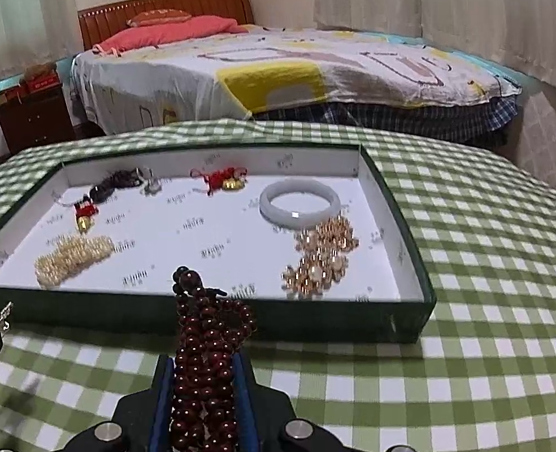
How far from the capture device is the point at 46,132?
5.799 feet

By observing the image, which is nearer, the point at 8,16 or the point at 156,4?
the point at 8,16

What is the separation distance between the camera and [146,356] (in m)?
0.172

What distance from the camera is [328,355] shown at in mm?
178

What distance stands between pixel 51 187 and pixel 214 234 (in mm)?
205

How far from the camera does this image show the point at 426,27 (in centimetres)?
145.1

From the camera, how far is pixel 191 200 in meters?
0.309

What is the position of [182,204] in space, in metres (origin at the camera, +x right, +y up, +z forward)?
(-0.085, 0.020, 0.303)

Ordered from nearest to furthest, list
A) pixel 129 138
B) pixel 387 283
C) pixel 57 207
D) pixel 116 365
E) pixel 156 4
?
pixel 116 365
pixel 387 283
pixel 57 207
pixel 129 138
pixel 156 4

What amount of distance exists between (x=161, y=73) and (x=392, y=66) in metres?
0.632

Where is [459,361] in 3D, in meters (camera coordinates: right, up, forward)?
(0.111, -0.072, 0.173)

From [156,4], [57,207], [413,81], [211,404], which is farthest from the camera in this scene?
[156,4]

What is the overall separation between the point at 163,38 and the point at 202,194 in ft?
6.369

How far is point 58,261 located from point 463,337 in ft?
0.938

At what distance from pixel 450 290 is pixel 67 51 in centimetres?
251.5

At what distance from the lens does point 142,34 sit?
1793 millimetres

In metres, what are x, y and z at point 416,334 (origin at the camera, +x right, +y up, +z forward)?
(0.081, -0.057, 0.179)

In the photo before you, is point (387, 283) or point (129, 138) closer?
point (387, 283)

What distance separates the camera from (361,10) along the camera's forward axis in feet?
5.464

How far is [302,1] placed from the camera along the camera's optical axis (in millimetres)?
2097

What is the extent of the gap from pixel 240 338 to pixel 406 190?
0.268 meters

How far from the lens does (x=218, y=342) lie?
0.388 feet

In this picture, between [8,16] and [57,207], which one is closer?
[57,207]
